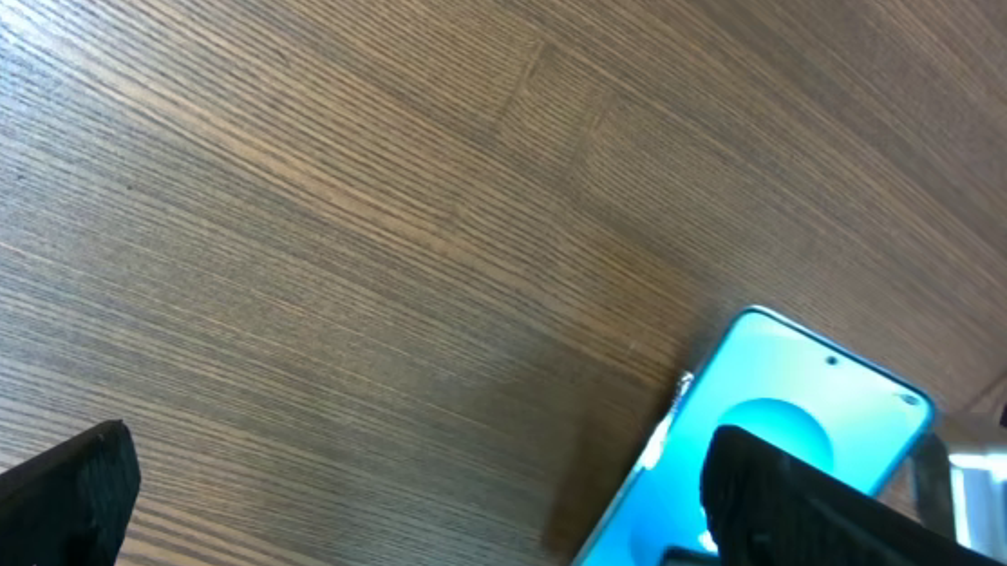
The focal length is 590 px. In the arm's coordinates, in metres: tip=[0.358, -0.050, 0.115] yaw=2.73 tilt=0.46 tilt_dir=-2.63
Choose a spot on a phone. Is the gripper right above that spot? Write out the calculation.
Phone: pixel (780, 384)
Going straight down, the gripper lands at: (326, 305)
Offset right in the picture ~ 0.158 m
Offset up in the picture ~ -0.028 m
Picture right, in the arm's axes = (cos(yaw), sin(yaw)) = (cos(2.73), sin(2.73)) = (-0.916, 0.400)
Picture up, in the arm's axes = (-sin(yaw), cos(yaw)) = (-0.400, -0.916)
Move = offset right * picture right + offset up * picture up = 0.158 * (-0.916, 0.400) + (-0.028) * (-0.400, -0.916) = (-0.134, 0.089) m
Goal = tip + move = (0.358, -0.050) + (-0.134, 0.089) = (0.224, 0.039) m
Distance to move = sqrt((-0.134)**2 + 0.089**2) = 0.161 m
Lined up (within 0.02 m)? 0.161 >= 0.02, so no
